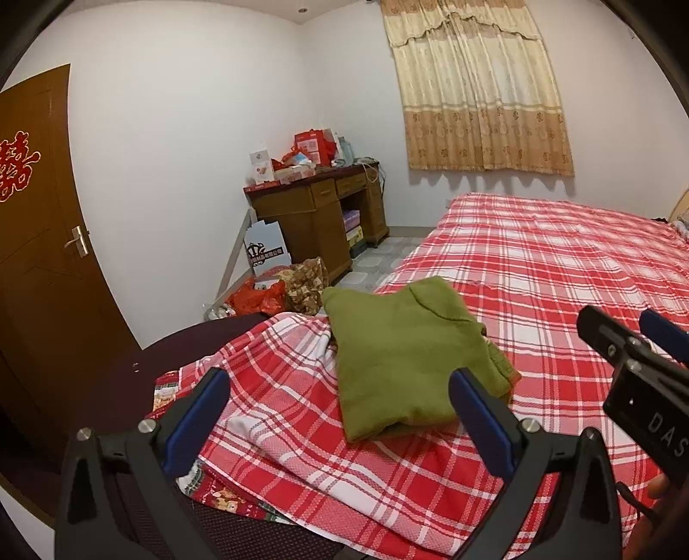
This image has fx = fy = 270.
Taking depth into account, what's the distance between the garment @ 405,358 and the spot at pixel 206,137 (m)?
around 1.77 meters
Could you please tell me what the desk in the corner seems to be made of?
The desk seems to be made of wood.
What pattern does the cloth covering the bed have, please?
A checked plaid pattern
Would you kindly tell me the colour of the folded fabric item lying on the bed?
The folded fabric item is olive green.
